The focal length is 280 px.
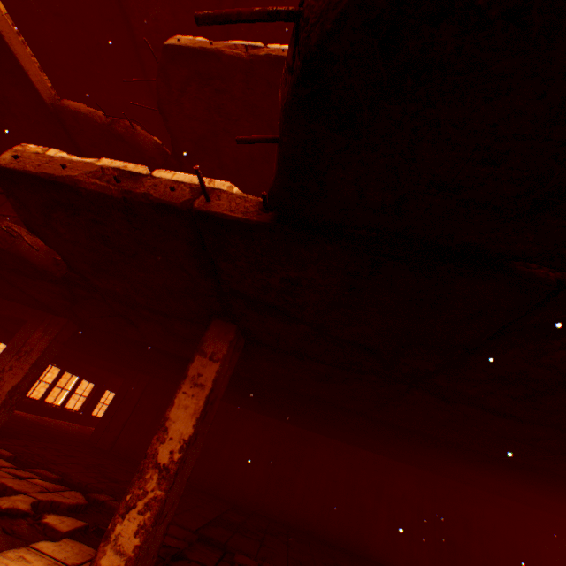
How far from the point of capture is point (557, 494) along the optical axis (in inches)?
247

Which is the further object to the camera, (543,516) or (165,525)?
(543,516)

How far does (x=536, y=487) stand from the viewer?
20.9ft

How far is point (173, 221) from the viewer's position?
7.98ft

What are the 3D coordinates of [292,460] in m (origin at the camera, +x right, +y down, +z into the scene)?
(0.31, 5.95, 9.50)

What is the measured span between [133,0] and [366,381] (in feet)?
30.4

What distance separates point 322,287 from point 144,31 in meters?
8.31

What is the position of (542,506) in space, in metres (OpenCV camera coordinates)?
(7.44, 6.40, 8.11)

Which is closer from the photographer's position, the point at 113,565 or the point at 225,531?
the point at 113,565

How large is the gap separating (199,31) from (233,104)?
3.59 metres

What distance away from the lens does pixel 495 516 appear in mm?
8609

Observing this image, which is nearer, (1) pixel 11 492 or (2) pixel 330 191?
(2) pixel 330 191

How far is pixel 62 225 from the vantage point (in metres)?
3.17

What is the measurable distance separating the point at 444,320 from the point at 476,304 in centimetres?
31

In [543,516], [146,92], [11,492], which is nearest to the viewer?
[11,492]

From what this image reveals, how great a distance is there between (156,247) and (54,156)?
1.17 metres

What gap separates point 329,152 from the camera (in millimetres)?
1250

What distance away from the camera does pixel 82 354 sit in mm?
11648

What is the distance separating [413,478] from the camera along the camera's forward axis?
9.16 meters

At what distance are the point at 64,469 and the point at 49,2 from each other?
35.0ft

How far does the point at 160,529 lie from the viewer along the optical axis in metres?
2.86

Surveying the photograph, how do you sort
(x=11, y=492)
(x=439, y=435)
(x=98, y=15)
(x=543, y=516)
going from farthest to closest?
(x=543, y=516) → (x=98, y=15) → (x=439, y=435) → (x=11, y=492)

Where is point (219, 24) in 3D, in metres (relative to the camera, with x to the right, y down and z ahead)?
(-0.21, -0.87, 0.96)
